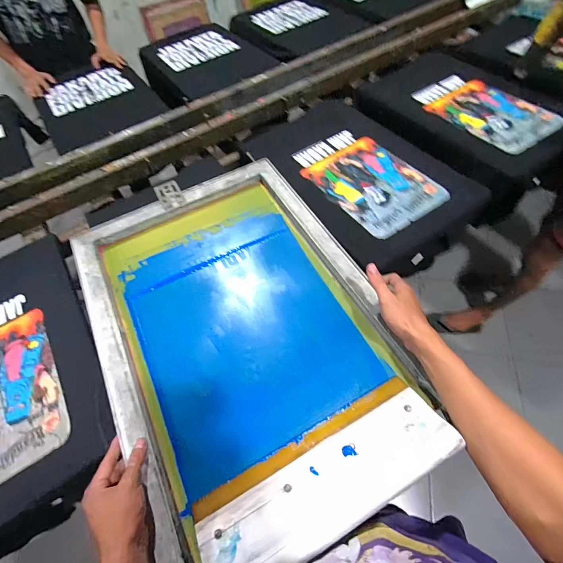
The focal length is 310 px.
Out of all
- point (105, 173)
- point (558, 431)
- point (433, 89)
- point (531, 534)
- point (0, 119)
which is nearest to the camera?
point (531, 534)

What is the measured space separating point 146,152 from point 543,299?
1707 millimetres

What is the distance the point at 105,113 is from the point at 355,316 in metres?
1.25

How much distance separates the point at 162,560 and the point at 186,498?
6.8cm

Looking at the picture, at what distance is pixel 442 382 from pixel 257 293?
1.135 feet

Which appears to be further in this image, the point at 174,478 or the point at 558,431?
the point at 558,431

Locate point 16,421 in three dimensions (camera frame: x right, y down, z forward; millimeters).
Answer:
(-488, 259, 575)

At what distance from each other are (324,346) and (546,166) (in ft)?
3.80

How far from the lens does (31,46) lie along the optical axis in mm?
1252

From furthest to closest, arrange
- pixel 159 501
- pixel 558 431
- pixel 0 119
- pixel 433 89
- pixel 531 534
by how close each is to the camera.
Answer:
pixel 558 431 → pixel 0 119 → pixel 433 89 → pixel 159 501 → pixel 531 534

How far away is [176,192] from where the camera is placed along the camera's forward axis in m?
0.71

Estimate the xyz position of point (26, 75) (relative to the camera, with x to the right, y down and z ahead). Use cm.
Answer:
(-102.3, -82.6, 124.7)

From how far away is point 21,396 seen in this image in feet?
1.96

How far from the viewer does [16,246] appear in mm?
859

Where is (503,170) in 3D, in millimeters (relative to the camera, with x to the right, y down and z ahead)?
(916, -457, 1288)

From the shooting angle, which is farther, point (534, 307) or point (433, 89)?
point (534, 307)

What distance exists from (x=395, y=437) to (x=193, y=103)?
1103mm

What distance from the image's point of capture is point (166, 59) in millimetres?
1313

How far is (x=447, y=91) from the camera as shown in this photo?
101.6 cm

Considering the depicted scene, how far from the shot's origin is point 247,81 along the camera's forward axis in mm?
1113

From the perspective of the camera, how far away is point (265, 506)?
1.293 feet

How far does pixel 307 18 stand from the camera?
1.44m

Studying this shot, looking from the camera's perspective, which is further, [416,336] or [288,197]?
[288,197]
